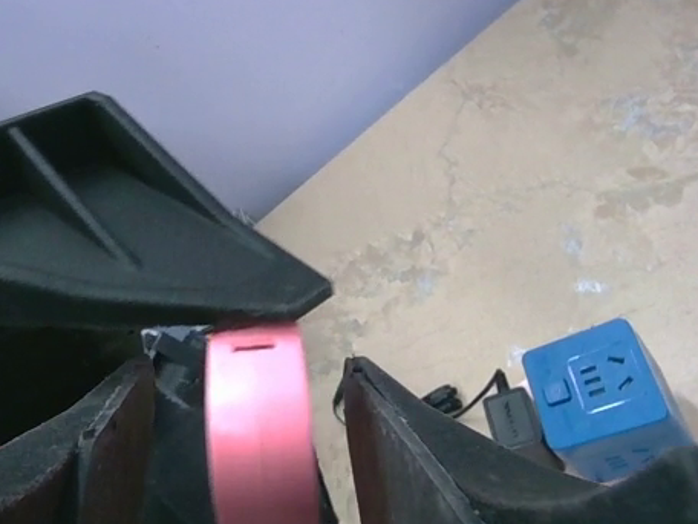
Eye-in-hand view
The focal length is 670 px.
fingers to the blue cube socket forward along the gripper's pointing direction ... 9 cm
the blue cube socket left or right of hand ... right
